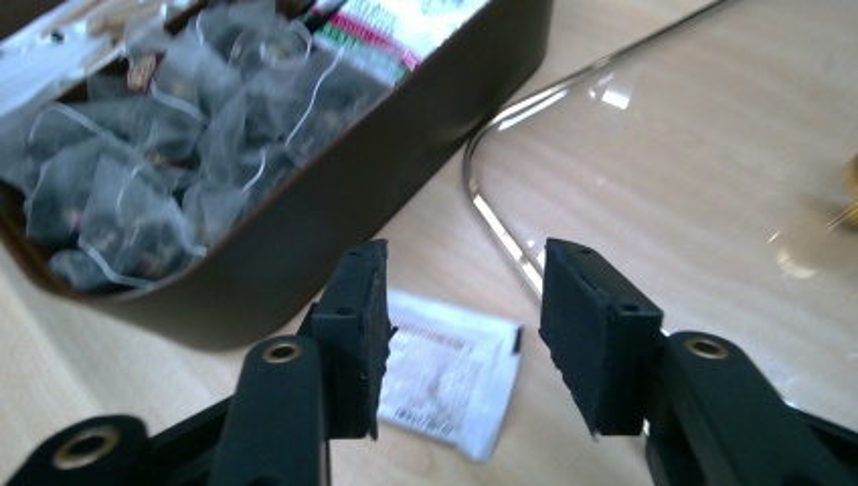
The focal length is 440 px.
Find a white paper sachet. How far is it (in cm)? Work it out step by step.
Location: (448, 383)
Opposite edges: (426, 434), (459, 309)
Apparent span = sqrt((459 - 426)**2 + (434 - 309)**2) = 129 px
Real span ~ 4.8 cm
Distance = focal length * real span / apparent span = 440 * 4.8 / 129 = 16.4 cm
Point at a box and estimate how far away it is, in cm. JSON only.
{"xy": [215, 306], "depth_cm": 14.4}
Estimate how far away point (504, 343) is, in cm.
16.8
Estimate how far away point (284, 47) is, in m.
0.177
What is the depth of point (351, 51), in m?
0.186
